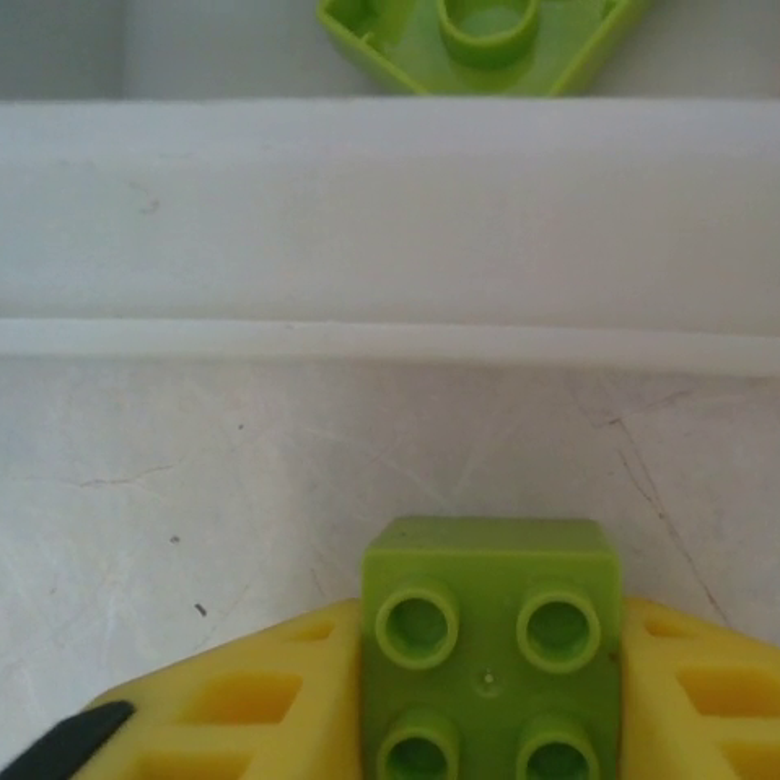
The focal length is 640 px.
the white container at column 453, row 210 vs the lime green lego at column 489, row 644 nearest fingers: The lime green lego.
